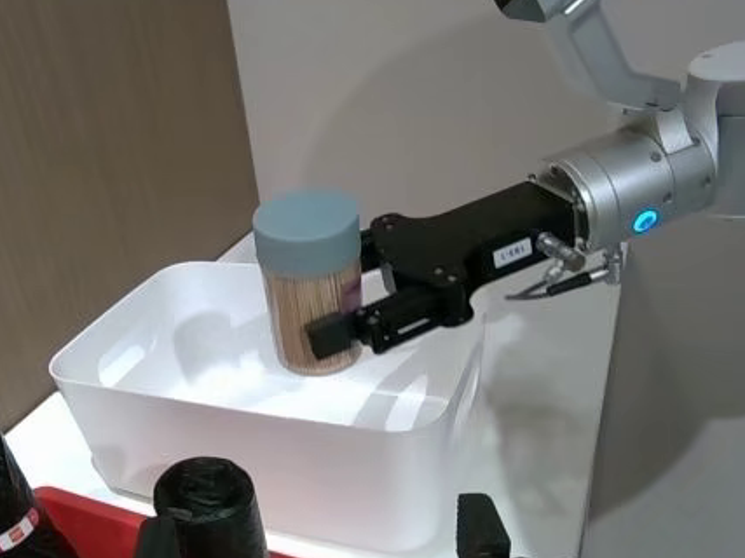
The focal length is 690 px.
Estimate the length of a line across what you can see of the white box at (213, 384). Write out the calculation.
Real size ≈ 33.4 cm
Opposite edges: (65, 347), (473, 450)
Size in pixels = √((473 - 65)² + (450 - 347)²) = 421 px
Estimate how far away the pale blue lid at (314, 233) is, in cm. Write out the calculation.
Real size ≈ 5.0 cm
Opposite edges: (255, 233), (358, 233)
Size in pixels = 358 - 255 = 103 px
Distance = focal length × real size / size in pixels = 690 × 5.0 / 103 = 33.5 cm
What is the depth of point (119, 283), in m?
0.757
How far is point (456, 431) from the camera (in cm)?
45.8
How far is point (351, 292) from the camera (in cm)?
34.8
